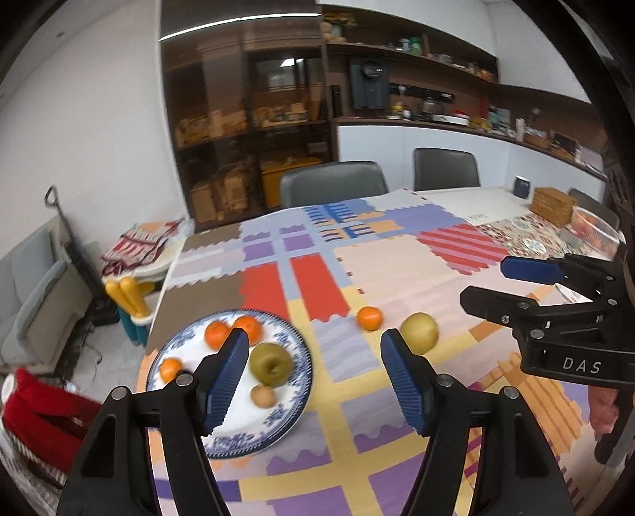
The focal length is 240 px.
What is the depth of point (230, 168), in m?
1.224
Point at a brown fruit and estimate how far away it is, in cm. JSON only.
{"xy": [263, 395], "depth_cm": 22.2}
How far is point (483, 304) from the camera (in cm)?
11.5
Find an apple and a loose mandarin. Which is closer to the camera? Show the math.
Apple: pixel (271, 364), depth ≈ 23.5 cm
Loose mandarin: pixel (370, 318), depth ≈ 30.1 cm
Compare the depths: 23.5 < 30.1
Answer: apple
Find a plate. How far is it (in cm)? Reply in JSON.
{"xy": [294, 413], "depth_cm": 21.1}
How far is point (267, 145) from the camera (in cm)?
119.7
